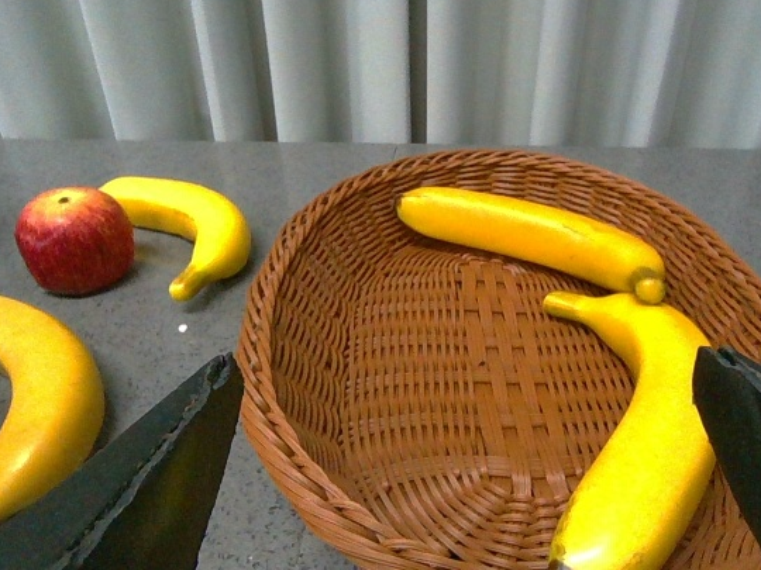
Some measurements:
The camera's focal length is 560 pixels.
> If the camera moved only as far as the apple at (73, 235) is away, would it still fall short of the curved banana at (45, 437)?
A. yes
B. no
B
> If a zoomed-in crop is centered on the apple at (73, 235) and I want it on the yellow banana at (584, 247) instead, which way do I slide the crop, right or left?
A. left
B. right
B
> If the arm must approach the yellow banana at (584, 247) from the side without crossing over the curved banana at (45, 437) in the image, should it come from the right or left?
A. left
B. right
B
